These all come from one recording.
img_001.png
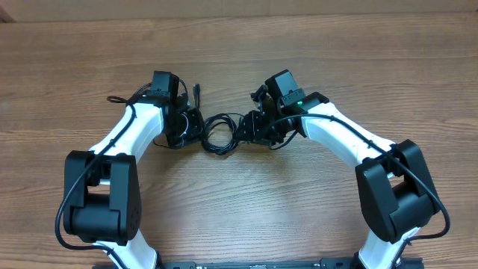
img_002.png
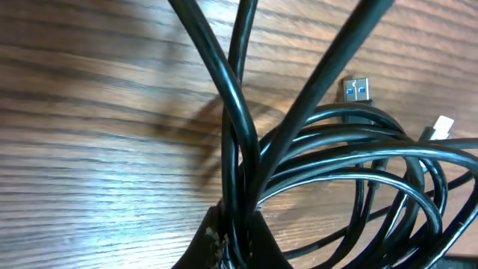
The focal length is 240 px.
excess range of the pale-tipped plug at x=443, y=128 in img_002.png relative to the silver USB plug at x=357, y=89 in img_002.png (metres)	0.07
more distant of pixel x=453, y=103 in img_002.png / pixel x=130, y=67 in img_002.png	pixel x=453, y=103 in img_002.png
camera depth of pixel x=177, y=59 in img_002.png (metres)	0.09
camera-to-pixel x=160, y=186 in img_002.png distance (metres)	0.11
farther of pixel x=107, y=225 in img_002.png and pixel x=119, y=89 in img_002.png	pixel x=107, y=225 in img_002.png
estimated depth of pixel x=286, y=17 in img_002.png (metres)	0.11
